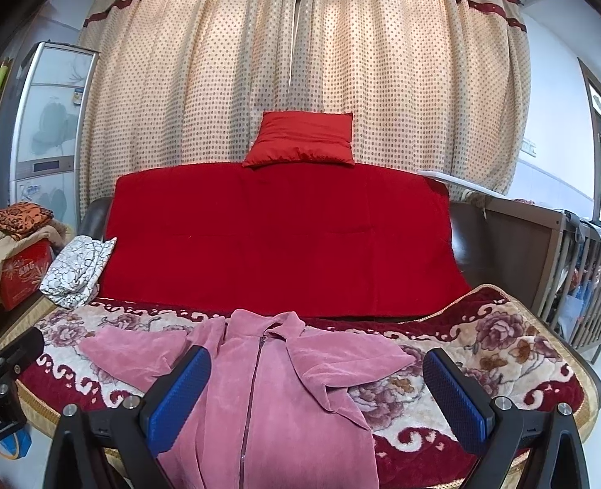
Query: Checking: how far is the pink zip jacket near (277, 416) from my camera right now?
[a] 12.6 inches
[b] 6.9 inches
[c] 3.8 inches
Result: a
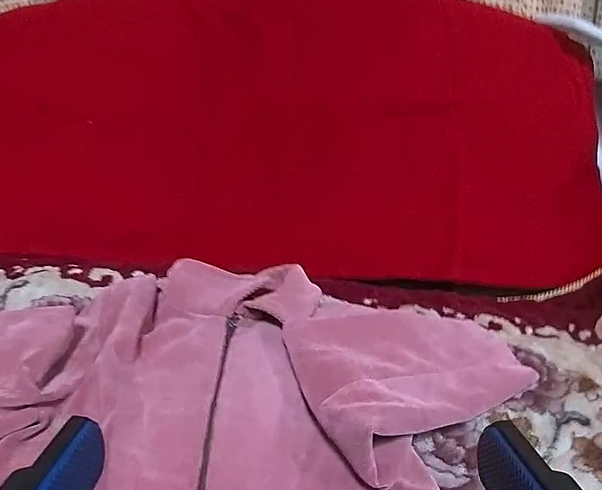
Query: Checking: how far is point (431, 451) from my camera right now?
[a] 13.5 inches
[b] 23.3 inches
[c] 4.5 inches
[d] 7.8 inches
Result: a
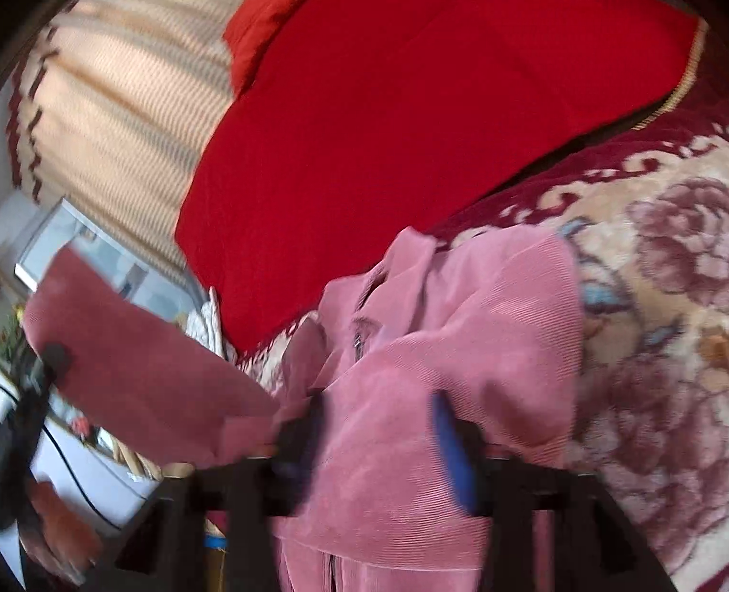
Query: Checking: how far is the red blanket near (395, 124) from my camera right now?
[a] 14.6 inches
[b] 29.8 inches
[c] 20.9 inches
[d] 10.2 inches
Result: a
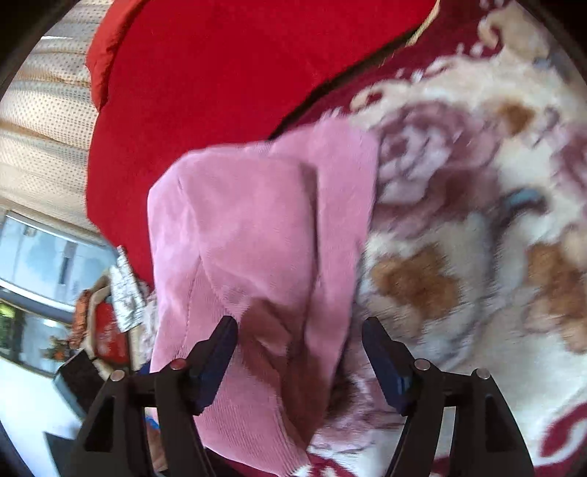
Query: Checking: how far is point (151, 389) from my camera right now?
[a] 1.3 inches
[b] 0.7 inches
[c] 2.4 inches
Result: c
